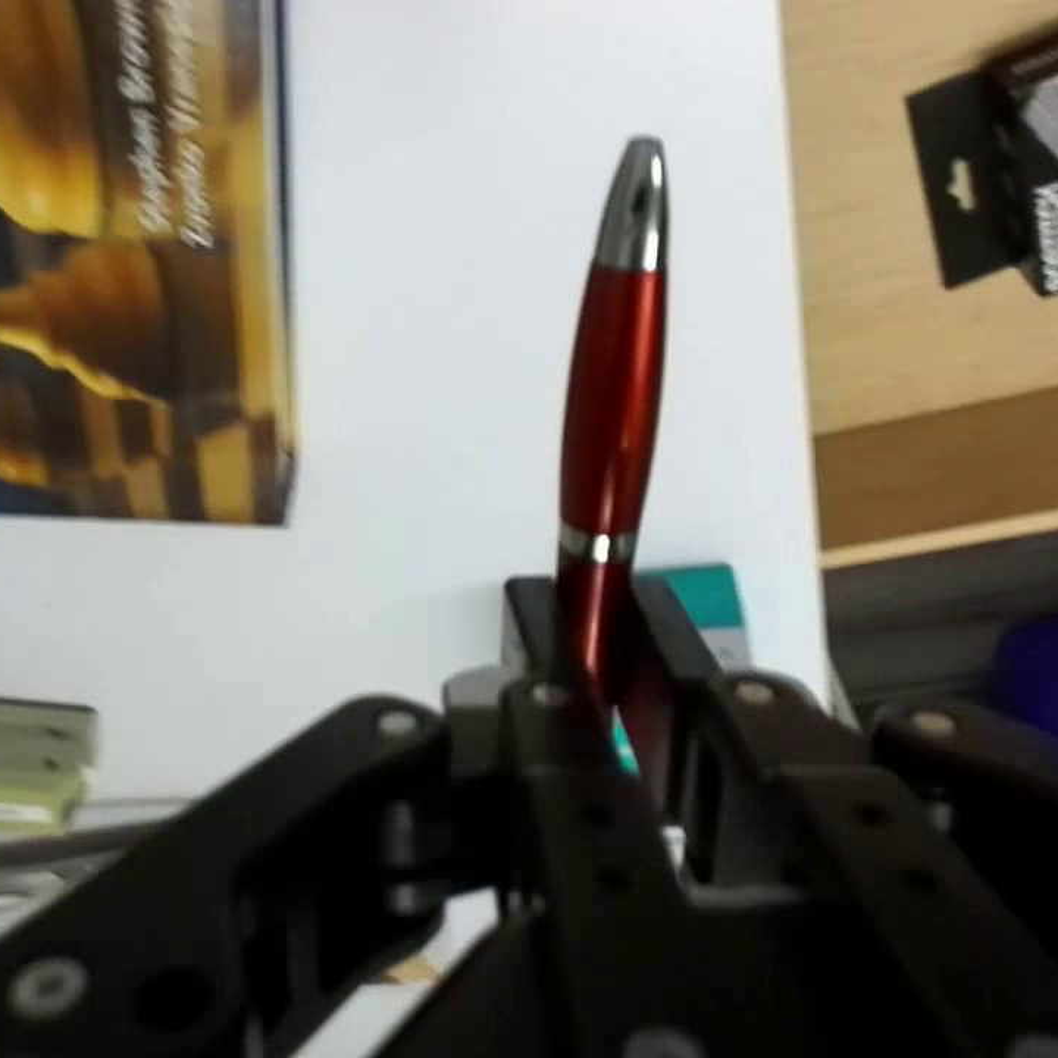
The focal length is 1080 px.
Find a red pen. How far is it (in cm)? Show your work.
Location: (612, 401)
Edge pixels: (564, 416), (655, 426)
Span in pixels = √((655 - 564)² + (426 - 416)²) = 92 px
Physical span ≈ 1.2 cm
Distance = focal length · physical span / span in pixels = 1080 · 1.2 / 92 = 14.1 cm
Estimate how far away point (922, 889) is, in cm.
8.8
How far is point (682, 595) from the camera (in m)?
0.43
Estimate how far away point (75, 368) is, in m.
0.33
